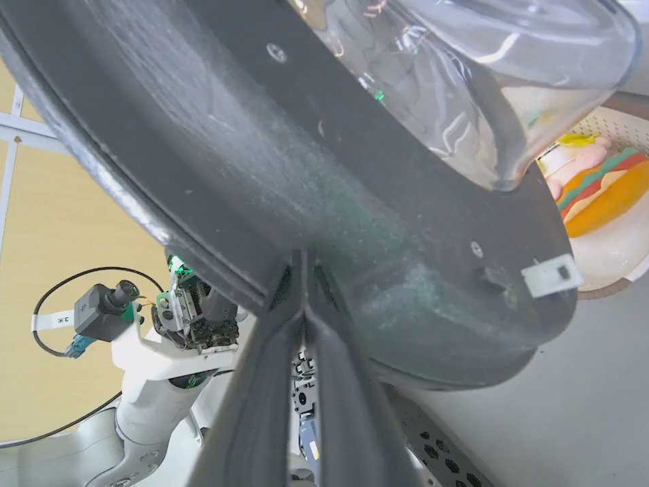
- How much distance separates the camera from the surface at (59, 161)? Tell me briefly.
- Around 91.5 cm.
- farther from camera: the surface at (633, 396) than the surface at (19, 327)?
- no
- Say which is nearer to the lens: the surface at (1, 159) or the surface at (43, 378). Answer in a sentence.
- The surface at (1, 159) is closest.
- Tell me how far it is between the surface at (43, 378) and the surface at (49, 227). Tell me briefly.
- roughly 48.5 cm
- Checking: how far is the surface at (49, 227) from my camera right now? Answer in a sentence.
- I'd say 94.3 cm.
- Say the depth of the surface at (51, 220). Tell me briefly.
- Roughly 94.3 cm.
